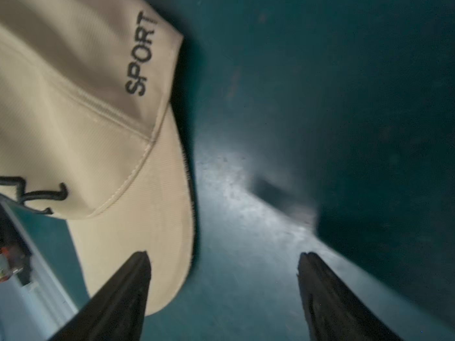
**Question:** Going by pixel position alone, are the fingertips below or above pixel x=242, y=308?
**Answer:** Above

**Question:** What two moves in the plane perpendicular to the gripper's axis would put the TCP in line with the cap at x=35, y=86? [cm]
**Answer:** Left by 10.5 cm; up by 6.0 cm

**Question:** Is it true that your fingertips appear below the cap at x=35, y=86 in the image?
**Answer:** Yes

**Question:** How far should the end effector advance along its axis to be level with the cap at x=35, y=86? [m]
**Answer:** 0.058 m

